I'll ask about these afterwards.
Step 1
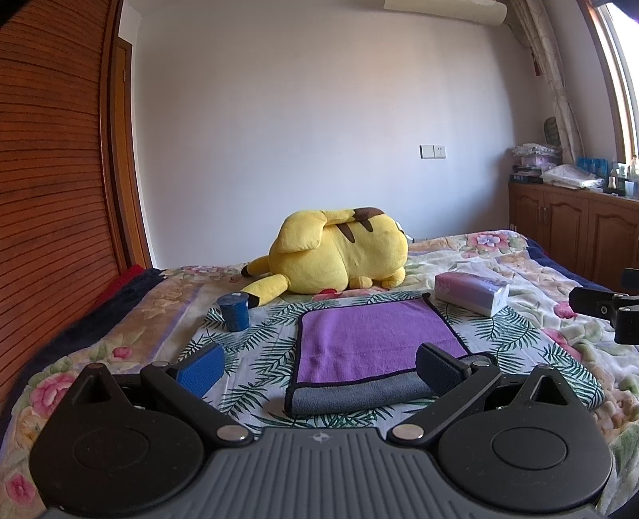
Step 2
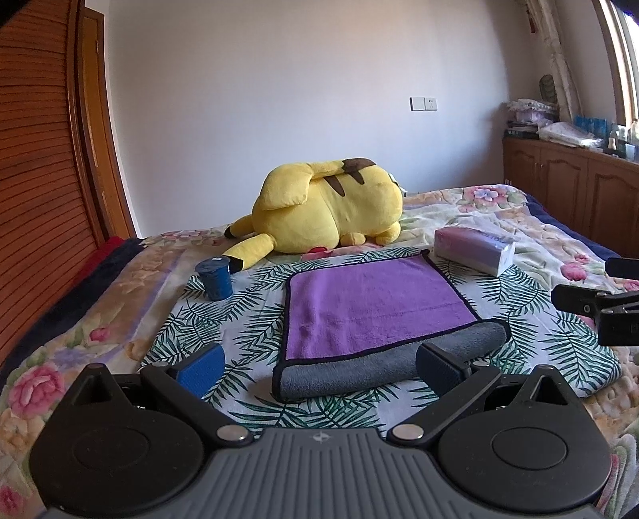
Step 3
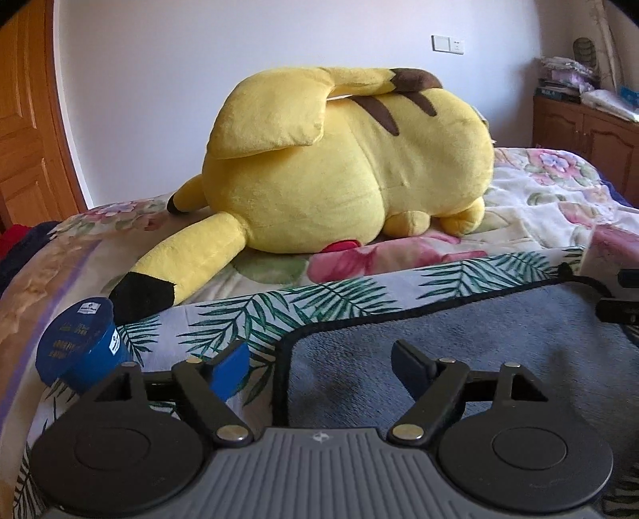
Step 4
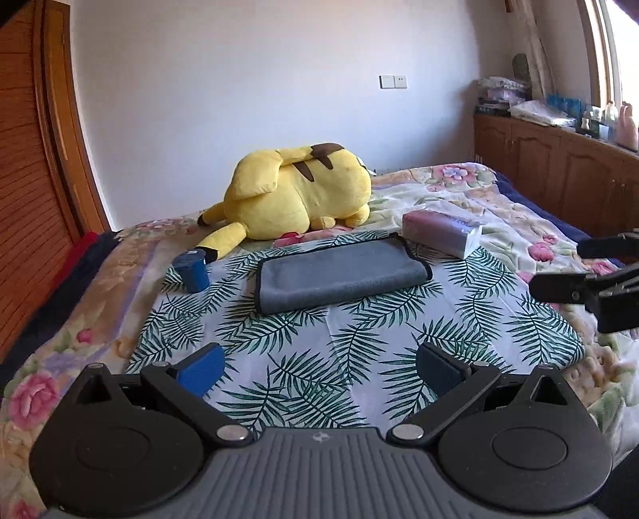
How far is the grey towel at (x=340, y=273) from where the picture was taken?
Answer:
50.8 centimetres.
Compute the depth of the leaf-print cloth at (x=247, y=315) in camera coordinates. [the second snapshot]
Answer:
47.6 centimetres.
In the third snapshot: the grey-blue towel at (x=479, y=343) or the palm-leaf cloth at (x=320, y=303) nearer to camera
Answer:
The grey-blue towel.
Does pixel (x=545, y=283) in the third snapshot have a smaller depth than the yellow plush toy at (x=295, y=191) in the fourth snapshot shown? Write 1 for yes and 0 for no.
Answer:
1
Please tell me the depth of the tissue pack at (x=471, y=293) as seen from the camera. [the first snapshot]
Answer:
56.0 centimetres.
